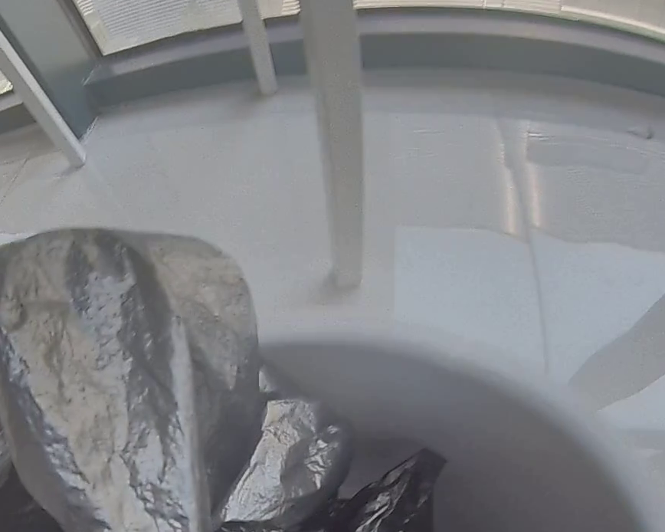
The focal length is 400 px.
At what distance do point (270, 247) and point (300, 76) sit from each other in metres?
0.336

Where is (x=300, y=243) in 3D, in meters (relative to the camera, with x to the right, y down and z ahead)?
(-0.033, -0.025, 0.431)

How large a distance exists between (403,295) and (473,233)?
0.108 metres

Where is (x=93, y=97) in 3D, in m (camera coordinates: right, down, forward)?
(-0.408, -0.328, 0.614)

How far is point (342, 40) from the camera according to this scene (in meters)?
0.209

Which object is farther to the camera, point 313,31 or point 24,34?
point 24,34

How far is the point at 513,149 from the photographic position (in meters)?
0.500

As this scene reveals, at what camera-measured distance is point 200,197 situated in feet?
1.588

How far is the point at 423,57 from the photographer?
0.589 meters

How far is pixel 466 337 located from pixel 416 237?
0.118 meters

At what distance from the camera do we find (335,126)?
0.253 meters

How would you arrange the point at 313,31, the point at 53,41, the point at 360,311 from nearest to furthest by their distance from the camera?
the point at 313,31 < the point at 360,311 < the point at 53,41

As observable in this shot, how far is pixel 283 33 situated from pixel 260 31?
7.2cm

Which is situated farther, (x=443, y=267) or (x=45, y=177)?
(x=45, y=177)

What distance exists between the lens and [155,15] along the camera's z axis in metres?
0.598

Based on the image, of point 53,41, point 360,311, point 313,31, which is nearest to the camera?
point 313,31

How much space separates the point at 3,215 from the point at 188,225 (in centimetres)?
38.2

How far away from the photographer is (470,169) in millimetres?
483

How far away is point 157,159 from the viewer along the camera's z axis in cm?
54.0

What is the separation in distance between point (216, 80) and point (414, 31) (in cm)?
31.4

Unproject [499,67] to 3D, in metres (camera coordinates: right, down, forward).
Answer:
(0.263, -0.294, 0.588)

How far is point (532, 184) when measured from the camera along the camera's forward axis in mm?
467

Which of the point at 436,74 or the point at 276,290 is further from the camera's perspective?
the point at 436,74
